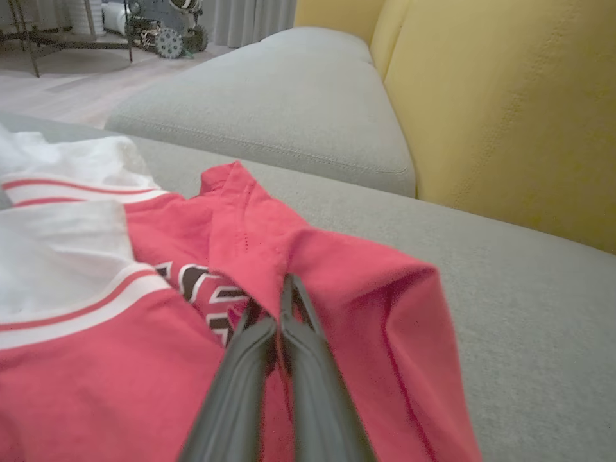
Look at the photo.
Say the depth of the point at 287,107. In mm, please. 607
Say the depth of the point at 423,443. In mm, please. 122
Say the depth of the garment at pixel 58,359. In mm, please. 115
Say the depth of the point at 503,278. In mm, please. 266
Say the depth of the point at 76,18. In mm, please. 2590
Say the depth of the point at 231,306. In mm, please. 130
